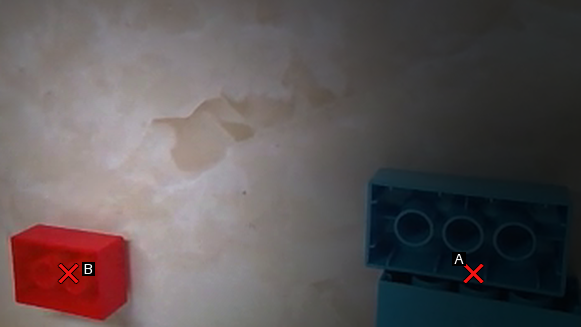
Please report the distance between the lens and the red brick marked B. roughly 0.284 meters
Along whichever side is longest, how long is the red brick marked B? roughly 0.054 meters
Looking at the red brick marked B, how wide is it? roughly 0.036 meters
